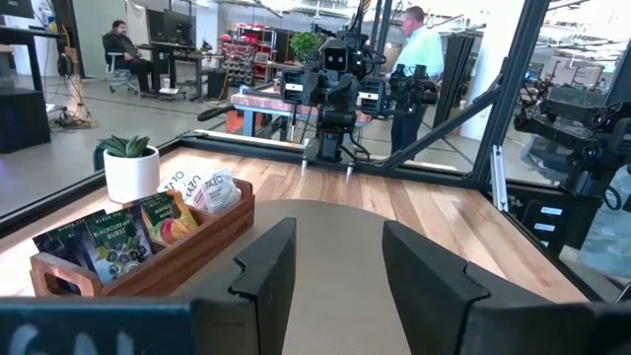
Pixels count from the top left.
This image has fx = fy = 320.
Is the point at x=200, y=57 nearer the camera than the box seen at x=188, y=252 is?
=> No.
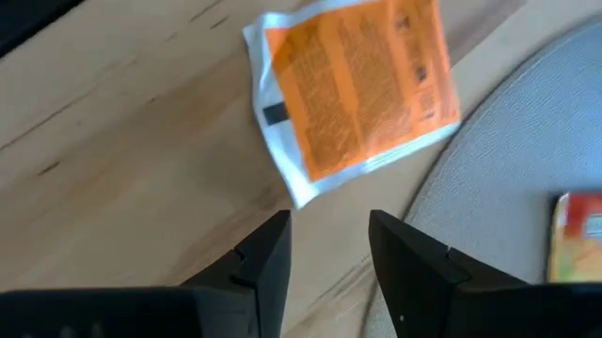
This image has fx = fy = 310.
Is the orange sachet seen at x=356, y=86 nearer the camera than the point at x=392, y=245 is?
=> No.
